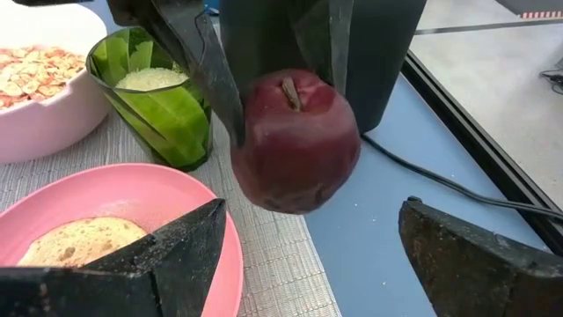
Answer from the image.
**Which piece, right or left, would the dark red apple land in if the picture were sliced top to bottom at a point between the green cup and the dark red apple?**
Right.

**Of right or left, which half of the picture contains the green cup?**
Left.

